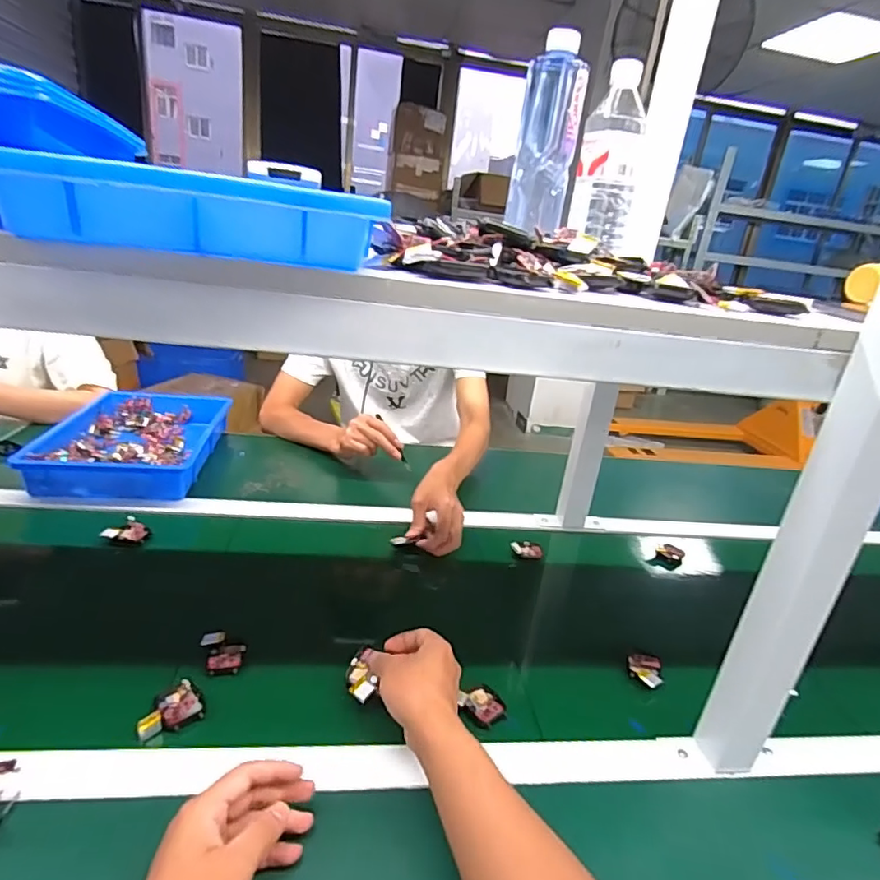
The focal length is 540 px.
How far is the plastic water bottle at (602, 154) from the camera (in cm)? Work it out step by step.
Endpoints: (637, 58), (602, 247)
Actual size: about 22.2 cm
Size in the image = sqrt((637 - 602)^2 + (247 - 58)^2) = 192 px
Distance from the camera = focal length * actual size / size in the image = 540 * 22.2 / 192 = 62.4 cm
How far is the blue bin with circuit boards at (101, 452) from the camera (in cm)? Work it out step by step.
Endpoints: (22, 446), (215, 449)
Actual size: about 34.7 cm
Size in the image = sqrt((215 - 22)^2 + (449 - 446)^2) = 193 px
Distance from the camera = focal length * actual size / size in the image = 540 * 34.7 / 193 = 97.1 cm
